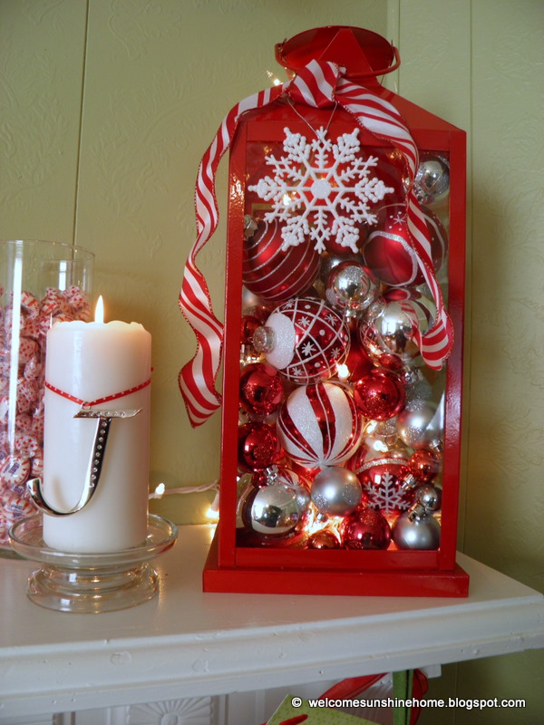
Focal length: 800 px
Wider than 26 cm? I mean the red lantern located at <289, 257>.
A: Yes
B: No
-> B: No
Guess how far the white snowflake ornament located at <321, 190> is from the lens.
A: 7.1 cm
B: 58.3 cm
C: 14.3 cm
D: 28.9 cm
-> B: 58.3 cm
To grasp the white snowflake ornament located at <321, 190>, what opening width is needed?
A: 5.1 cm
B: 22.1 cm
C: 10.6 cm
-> C: 10.6 cm
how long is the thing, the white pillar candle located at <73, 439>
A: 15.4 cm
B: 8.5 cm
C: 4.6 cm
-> A: 15.4 cm
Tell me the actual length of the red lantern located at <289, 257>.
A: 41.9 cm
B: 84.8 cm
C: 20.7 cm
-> A: 41.9 cm
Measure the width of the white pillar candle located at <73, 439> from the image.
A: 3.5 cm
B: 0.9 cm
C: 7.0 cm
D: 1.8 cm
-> C: 7.0 cm
